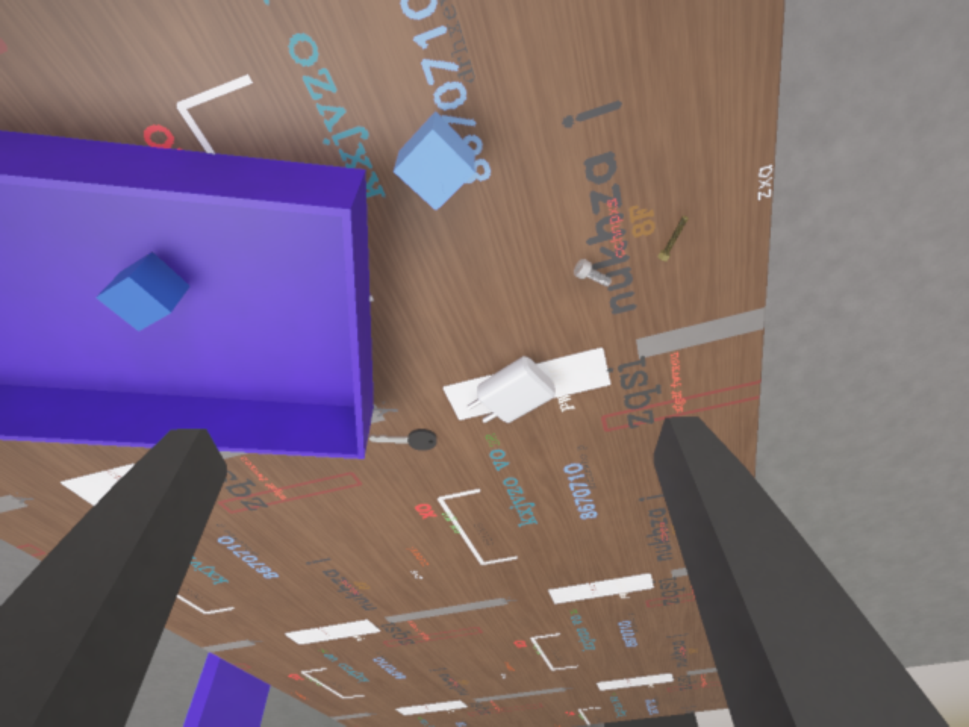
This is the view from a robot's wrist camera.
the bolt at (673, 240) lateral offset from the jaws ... 12.5cm right.
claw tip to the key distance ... 32.4cm.
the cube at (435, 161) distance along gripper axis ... 18.2cm.
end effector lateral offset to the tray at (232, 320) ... 15.3cm left.
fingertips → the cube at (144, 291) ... 26.5cm.
